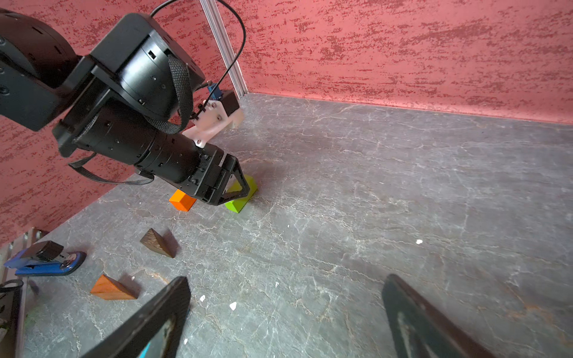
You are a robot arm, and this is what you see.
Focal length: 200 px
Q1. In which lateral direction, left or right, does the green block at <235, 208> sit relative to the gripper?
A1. left

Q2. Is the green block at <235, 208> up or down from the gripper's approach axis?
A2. down

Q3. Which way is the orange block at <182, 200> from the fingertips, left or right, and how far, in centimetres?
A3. left by 19.6 cm

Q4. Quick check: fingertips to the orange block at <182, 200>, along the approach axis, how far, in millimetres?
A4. about 260 mm

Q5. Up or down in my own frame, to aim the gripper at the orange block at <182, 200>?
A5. down

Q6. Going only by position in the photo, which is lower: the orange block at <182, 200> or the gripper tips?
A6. the gripper tips

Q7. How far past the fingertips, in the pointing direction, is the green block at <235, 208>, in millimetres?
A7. about 225 mm

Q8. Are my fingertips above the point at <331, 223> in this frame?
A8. no

